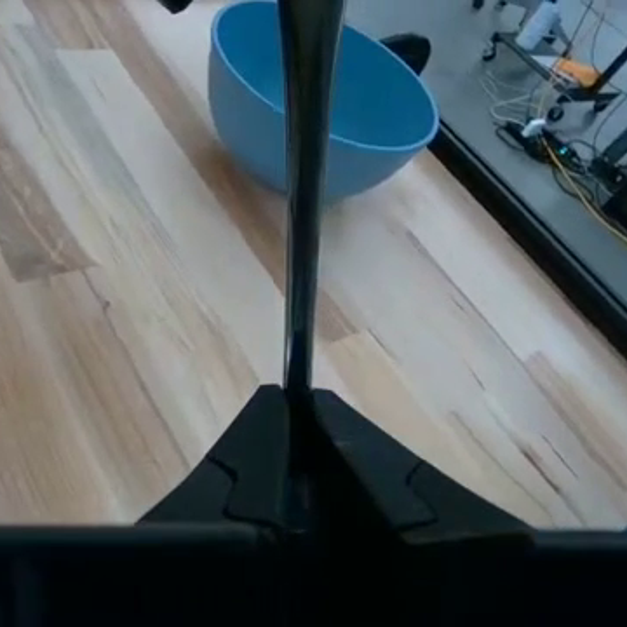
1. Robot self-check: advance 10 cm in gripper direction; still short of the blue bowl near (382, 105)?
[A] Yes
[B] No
[A] Yes
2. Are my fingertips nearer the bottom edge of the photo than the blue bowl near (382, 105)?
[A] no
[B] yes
[B] yes
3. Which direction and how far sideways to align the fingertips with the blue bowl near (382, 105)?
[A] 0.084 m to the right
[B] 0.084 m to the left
[A] 0.084 m to the right
